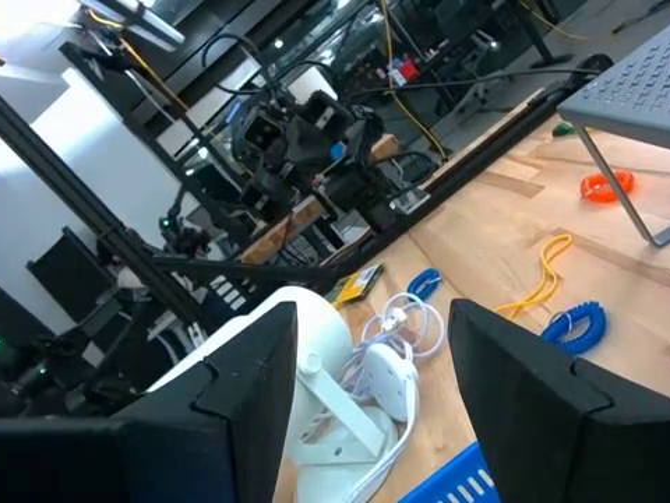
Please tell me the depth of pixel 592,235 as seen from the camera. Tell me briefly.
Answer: Depth: 41.3 cm.
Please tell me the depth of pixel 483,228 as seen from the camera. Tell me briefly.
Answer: Depth: 57.8 cm.
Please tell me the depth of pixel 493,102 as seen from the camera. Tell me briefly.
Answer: Depth: 368.3 cm.
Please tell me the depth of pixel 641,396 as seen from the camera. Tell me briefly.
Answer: Depth: 6.0 cm.
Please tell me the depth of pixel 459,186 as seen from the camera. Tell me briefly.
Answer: Depth: 76.6 cm.
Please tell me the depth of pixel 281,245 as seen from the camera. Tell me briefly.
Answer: Depth: 189.5 cm.
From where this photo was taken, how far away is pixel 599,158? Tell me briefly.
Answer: 32.7 cm.
